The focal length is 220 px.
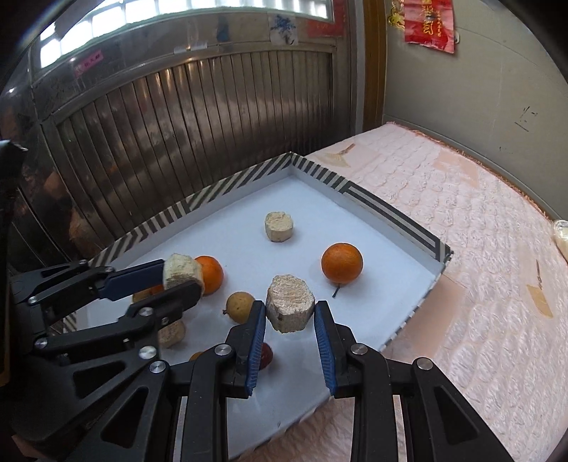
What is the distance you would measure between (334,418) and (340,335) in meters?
0.074

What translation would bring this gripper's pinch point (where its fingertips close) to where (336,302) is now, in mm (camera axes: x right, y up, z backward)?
(39, -3, -36)

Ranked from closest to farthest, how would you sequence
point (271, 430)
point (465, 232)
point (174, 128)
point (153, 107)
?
1. point (271, 430)
2. point (465, 232)
3. point (153, 107)
4. point (174, 128)

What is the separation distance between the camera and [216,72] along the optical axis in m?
0.265

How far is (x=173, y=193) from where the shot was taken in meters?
0.349

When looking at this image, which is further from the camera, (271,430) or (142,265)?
(142,265)

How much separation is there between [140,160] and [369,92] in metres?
0.643

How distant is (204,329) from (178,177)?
295 millimetres

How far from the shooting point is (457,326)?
136 mm

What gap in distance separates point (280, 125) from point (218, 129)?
6.06 inches

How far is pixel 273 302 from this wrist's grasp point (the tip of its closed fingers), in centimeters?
2.0

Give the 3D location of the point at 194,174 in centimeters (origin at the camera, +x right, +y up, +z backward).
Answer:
(-16.7, 14.4, -36.1)

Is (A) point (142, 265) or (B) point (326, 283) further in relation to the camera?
(B) point (326, 283)

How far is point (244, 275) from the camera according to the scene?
0.188m

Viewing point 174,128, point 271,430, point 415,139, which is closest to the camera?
point 271,430

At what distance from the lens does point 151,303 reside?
0.100m

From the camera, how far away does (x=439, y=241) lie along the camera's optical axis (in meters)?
0.152

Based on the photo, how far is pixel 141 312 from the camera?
0.091 metres

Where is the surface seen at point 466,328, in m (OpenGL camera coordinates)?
(0.159, -0.067, -0.134)

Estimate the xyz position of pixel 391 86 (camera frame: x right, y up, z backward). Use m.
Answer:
(0.348, 0.540, -0.498)

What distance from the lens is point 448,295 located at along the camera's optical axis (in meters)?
0.157

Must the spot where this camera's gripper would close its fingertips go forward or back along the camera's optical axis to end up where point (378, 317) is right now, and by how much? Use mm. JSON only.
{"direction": "forward", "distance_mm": 24}

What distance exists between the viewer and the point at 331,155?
0.330 metres

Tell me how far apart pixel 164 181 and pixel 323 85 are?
447mm

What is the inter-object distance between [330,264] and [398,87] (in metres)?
0.710

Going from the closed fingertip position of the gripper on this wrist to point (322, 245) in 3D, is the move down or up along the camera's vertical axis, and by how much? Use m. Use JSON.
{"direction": "up", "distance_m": 0.043}
